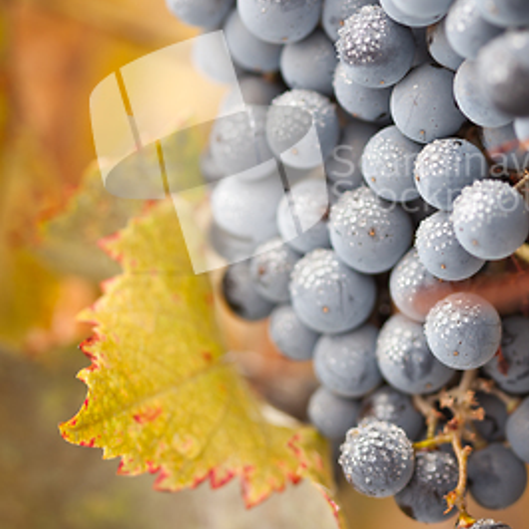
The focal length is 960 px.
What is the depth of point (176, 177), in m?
0.191
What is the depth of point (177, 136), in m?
0.192
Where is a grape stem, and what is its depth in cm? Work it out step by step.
Location: (452, 430)
Edges: (462, 374), (462, 520)
Span in the image = 520 - 374 = 146 px
Real span ≈ 2.4 cm
Depth = focal length · real span / span in the image = 960 · 2.4 / 146 = 15.8 cm
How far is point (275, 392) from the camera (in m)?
0.197
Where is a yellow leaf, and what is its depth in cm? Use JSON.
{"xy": [193, 398], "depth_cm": 17.6}
